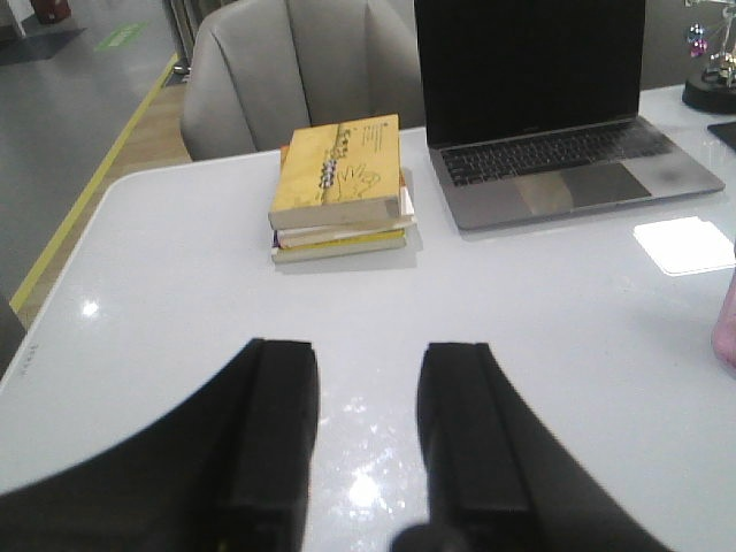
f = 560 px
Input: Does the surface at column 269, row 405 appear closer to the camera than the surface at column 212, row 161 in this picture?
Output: yes
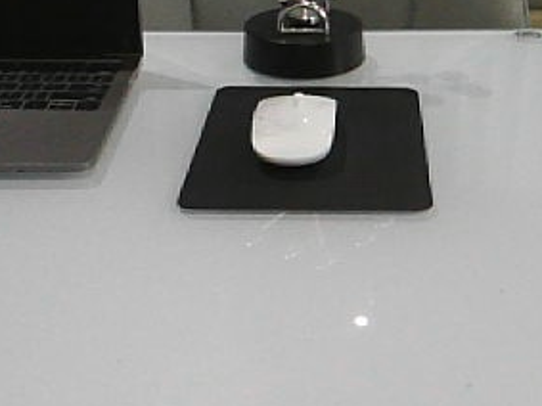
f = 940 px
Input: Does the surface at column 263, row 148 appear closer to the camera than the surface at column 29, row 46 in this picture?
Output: yes
